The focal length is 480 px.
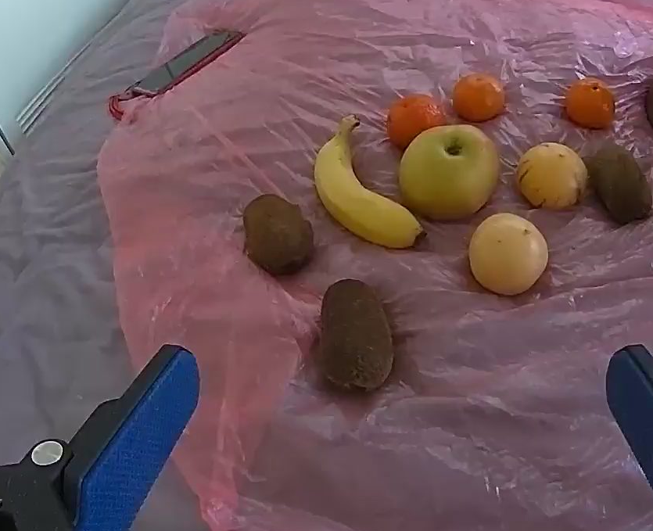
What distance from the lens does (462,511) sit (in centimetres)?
19.4

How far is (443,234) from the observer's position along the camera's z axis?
1.051 feet

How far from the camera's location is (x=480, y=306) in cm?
27.9

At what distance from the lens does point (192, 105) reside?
0.47m

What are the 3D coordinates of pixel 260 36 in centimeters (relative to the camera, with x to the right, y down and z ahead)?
(-8.9, -28.1, 54.7)

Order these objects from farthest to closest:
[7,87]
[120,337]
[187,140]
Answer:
[7,87]
[187,140]
[120,337]

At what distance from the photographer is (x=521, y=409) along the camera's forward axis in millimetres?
217

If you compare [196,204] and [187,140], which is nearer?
[196,204]

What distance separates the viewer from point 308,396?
10.03 inches

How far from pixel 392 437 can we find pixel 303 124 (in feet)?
0.93

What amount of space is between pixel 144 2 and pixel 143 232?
0.66 meters

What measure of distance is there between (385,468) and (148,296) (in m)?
0.20

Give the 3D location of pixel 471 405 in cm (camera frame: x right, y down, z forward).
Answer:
(7.0, 7.1, 22.5)

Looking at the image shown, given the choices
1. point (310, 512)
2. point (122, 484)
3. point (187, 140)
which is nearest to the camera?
point (122, 484)

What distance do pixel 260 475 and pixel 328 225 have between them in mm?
185

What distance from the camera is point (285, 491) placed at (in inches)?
8.85

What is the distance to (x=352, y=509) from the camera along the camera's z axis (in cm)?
21.1

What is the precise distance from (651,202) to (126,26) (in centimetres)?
83.2

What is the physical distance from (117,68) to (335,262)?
1.681 ft

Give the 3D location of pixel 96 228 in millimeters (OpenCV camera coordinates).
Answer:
(-211, -28, 401)

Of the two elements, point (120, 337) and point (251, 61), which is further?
point (251, 61)

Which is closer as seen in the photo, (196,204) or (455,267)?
(455,267)

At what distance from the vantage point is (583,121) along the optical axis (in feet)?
1.14
